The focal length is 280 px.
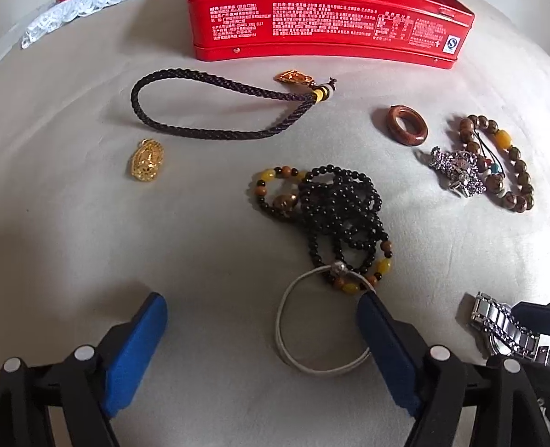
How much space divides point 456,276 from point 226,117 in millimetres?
157

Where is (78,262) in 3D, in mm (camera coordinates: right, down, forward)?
(-101, 20, 119)

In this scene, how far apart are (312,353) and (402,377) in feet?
0.148

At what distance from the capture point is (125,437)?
85mm

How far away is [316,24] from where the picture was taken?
171 mm

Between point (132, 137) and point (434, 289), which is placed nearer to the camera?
point (434, 289)

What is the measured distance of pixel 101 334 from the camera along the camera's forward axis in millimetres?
105

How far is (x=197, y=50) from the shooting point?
184mm

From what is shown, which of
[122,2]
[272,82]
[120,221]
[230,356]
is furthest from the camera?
[122,2]

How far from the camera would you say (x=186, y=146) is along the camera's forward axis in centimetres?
15.0

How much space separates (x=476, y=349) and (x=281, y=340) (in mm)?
102

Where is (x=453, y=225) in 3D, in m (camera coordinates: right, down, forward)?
(0.100, 0.001, 0.135)

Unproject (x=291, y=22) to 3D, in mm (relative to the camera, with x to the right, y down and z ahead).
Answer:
(14, -147, 168)

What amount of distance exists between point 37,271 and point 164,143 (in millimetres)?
107

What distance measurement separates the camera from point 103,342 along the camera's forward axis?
7.3 centimetres

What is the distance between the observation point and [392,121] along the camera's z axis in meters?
0.153

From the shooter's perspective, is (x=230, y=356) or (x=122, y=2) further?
(x=122, y=2)

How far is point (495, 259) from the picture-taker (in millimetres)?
127

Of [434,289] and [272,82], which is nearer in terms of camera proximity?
[434,289]

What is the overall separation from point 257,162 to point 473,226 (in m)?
0.130

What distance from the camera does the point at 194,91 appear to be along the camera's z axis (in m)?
0.171

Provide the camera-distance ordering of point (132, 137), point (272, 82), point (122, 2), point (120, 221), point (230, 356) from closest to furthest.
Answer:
point (230, 356) → point (120, 221) → point (132, 137) → point (272, 82) → point (122, 2)

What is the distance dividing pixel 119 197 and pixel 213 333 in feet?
0.288
